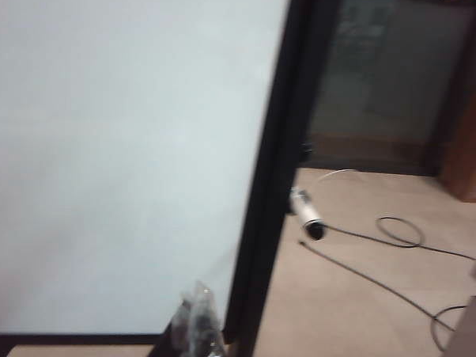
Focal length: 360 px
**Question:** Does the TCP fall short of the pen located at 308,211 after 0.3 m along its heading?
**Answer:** No.

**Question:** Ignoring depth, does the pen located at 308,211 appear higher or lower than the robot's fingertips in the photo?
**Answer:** Higher.

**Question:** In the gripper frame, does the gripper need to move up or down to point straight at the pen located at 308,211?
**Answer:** Down.

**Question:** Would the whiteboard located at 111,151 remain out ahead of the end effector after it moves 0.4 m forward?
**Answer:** No.

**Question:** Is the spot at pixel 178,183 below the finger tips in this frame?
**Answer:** No.

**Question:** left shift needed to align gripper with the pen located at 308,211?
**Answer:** No.

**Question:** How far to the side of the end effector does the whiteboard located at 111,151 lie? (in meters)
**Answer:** Left: 0.089 m.

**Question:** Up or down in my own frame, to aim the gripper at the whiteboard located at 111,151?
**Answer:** Down.

